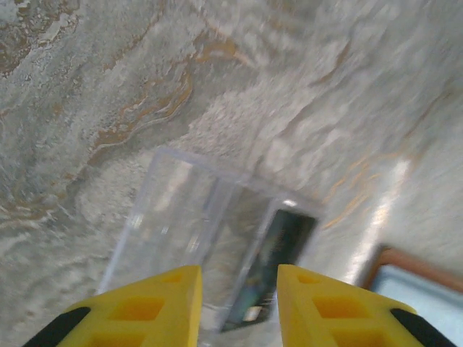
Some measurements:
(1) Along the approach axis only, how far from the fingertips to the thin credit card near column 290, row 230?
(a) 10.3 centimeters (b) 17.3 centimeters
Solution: (a) 10.3 centimeters
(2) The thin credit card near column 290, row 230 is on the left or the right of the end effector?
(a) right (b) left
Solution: (a) right
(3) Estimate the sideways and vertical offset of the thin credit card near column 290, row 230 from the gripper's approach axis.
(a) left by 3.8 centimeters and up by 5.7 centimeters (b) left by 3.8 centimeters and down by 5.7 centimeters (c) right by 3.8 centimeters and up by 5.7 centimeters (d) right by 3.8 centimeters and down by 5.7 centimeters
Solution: (d) right by 3.8 centimeters and down by 5.7 centimeters
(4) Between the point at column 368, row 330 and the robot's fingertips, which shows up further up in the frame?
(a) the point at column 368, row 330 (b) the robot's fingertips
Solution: (b) the robot's fingertips
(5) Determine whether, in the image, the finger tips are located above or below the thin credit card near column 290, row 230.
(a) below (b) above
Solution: (a) below
